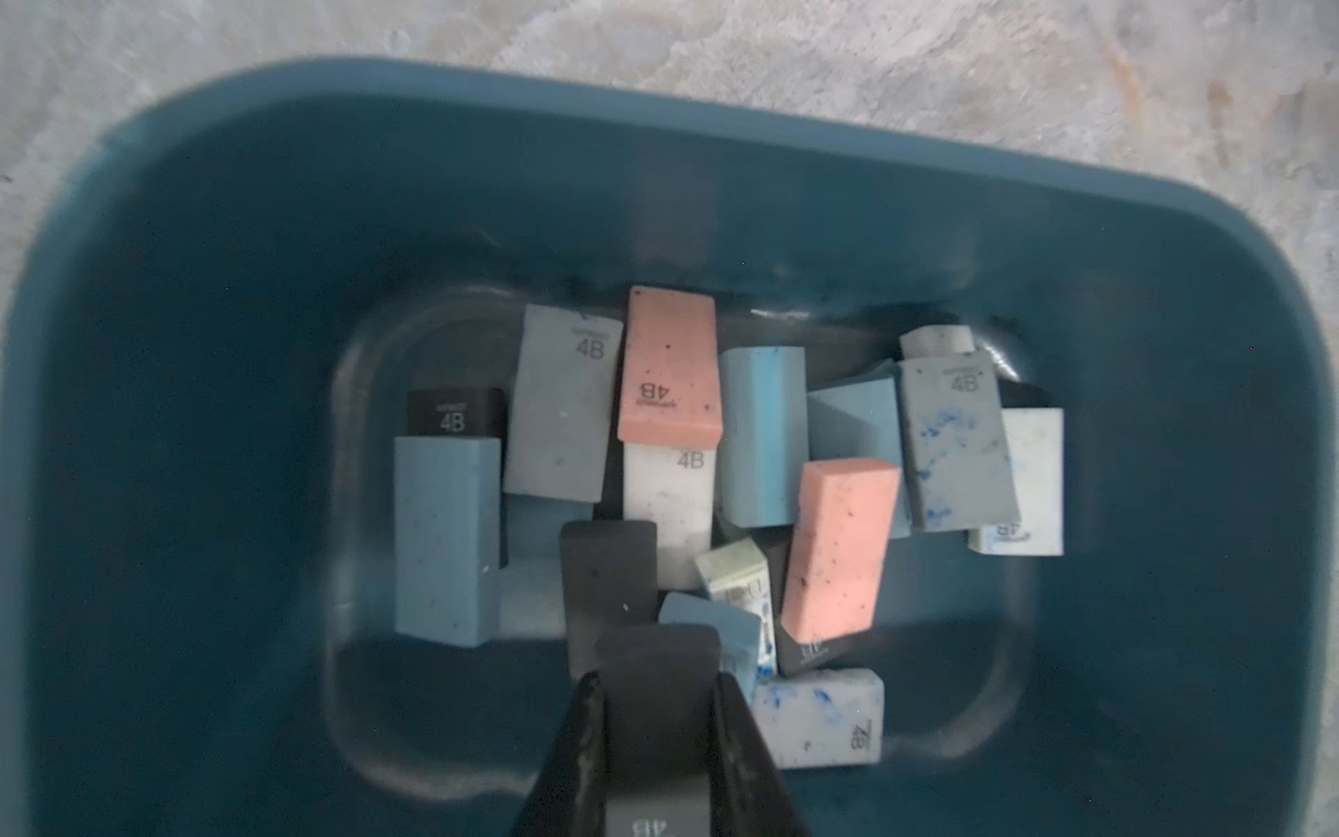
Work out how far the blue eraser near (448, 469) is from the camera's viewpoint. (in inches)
4.2 in, roughly.

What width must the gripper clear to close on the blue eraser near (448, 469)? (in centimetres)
2.4 cm, roughly.

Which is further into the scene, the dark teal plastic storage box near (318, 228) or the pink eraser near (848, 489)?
the pink eraser

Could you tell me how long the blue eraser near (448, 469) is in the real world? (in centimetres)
About 4.5 cm.

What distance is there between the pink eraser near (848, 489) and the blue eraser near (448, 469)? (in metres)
About 0.094 m apart.

